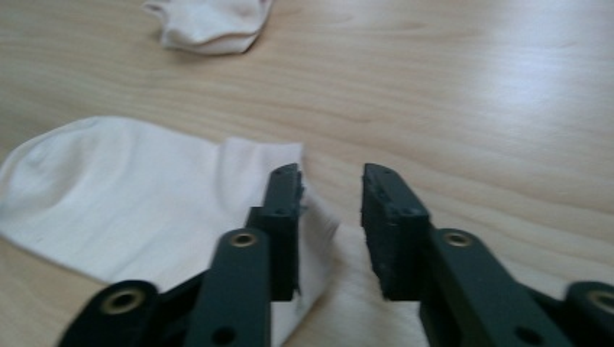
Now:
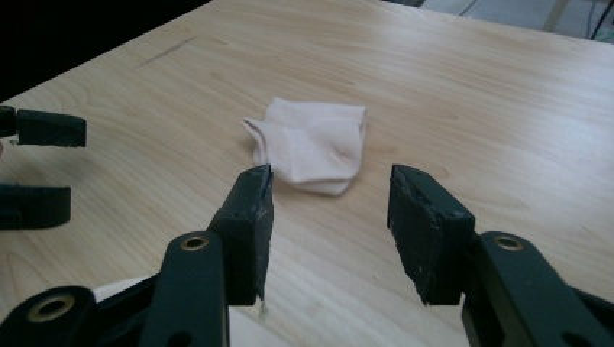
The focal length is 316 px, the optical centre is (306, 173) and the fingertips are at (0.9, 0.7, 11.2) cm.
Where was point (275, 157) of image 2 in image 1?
[177, 24]
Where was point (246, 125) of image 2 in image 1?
[148, 9]
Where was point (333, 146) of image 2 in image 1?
[235, 8]
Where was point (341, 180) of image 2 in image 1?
[244, 34]
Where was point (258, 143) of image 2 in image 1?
[160, 20]
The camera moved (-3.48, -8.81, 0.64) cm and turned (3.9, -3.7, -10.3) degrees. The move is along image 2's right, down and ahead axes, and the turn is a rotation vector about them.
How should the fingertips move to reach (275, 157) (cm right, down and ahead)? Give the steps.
Same point in image 1: (177, 24)
Lens distortion: small
With the camera's turn undone = (177, 24) rotated by (-3.9, 3.7, 10.3) degrees = (229, 35)
Disparity in y = 35 - 157 = -122 px
Pixels from centre = 35 - 173 = -138 px
Depth = (focal length * move down - pixels from centre * move ahead) / disparity = (316 * (-8.81) - (-138) * 0.64) / (-122) = (-2783.96 - (-88.32)) / (-122) = -2695.64 / (-122) = 22.1 cm
Right of the camera = (x - centre x) * depth / focal length = (275 - 306) * 22.1 / 316 = -2.2 cm
Down from the camera = (y - centre y) * depth / focal length = (157 - 173) * 22.1 / 316 = -1.1 cm
From the fingertips = (right, down, depth) - fingertips = (-2.2, -1.1, 22.1) - (0.9, 0.7, 11.2) = (-3.1, -1.8, 10.9) cm
Would the fingertips close on that exact spot? no
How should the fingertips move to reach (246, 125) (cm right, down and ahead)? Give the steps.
Same point in image 1: (148, 9)
Lens distortion: small
With the camera's turn undone = (148, 9) rotated by (-3.9, 3.7, 10.3) degrees = (205, 17)
Disparity in y = 17 - 125 = -108 px
Pixels from centre = 17 - 173 = -156 px
Depth = (focal length * move down - pixels from centre * move ahead) / disparity = (316 * (-8.81) - (-156) * 0.64) / (-108) = (-2783.96 - (-99.84)) / (-108) = -2684.12 / (-108) = 24.9 cm
Right of the camera = (x - centre x) * depth / focal length = (246 - 306) * 24.9 / 316 = -4.7 cm
Down from the camera = (y - centre y) * depth / focal length = (125 - 173) * 24.9 / 316 = -3.8 cm
From the fingertips = (right, down, depth) - fingertips = (-4.7, -3.8, 24.9) - (0.9, 0.7, 11.2) = (-5.6, -4.5, 13.7) cm
Would the fingertips close on that exact spot? no
